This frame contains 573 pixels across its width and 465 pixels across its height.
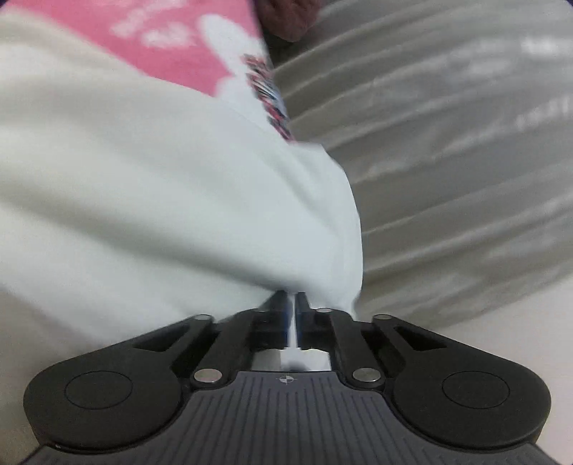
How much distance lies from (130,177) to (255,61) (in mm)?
235

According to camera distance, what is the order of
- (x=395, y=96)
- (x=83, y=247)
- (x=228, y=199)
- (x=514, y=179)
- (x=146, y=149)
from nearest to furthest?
(x=83, y=247)
(x=146, y=149)
(x=228, y=199)
(x=514, y=179)
(x=395, y=96)

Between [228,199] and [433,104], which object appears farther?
[433,104]

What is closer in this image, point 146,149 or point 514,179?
point 146,149

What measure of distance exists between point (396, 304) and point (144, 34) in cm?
108.1

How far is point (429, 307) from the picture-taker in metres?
0.924

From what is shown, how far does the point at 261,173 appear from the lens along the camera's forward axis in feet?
0.494

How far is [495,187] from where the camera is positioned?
0.736 m

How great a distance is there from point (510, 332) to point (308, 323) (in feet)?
3.702

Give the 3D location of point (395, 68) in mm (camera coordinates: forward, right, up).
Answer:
(873, 423, 698)

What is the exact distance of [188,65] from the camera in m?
0.153

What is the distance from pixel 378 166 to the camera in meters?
0.950

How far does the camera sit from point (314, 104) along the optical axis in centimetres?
105.6

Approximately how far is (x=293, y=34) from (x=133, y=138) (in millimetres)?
1096

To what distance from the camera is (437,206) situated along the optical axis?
0.861m

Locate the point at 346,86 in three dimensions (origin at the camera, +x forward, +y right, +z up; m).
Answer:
(0.981, 0.232, 0.640)

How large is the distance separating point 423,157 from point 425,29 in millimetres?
615

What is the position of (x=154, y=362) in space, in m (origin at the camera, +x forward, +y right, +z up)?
(0.062, -0.038, -0.034)

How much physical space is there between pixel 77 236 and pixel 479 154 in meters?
1.050

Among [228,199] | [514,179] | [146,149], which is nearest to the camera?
[146,149]

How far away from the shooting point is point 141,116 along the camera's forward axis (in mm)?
93

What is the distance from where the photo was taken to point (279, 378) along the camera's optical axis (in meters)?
0.061
